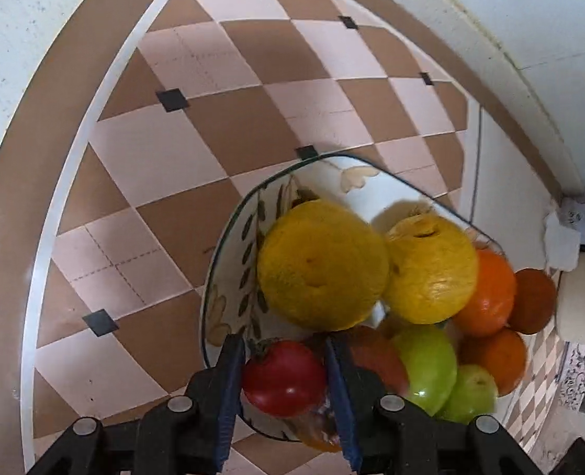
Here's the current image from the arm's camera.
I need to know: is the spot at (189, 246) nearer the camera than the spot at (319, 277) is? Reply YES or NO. NO
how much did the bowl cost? Can't tell the bowl's price from a photo.
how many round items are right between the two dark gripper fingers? There is one between the fingers.
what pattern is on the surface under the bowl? brown and pale checks
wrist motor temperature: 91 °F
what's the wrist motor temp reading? 91 °F
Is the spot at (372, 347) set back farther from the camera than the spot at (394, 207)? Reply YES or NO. NO
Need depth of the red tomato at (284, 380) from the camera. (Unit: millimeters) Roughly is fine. roughly 105 mm
